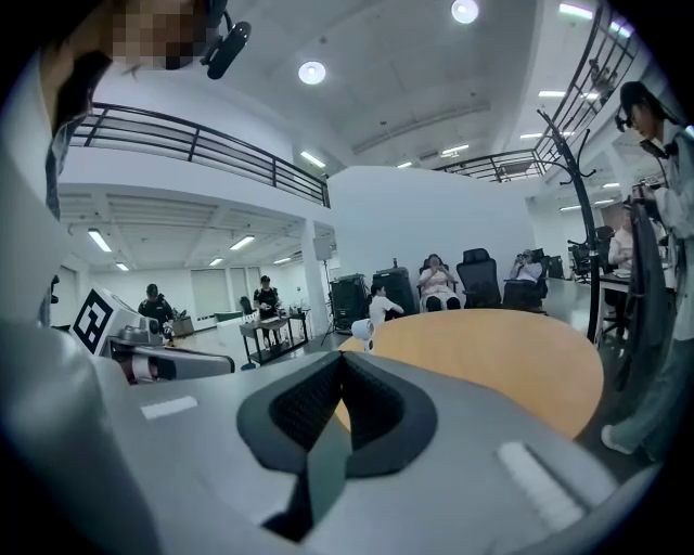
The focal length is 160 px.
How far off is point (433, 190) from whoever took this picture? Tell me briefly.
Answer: Roughly 2.36 m from the viewpoint.
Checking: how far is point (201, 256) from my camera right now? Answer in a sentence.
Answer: I'd estimate 3.91 m.
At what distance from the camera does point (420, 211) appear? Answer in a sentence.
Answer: The depth is 2.51 m.
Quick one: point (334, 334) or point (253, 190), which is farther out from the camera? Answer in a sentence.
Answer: That's point (334, 334).
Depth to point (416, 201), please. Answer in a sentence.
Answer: Its depth is about 2.51 m.
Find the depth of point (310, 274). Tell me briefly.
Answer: Depth: 2.75 m.
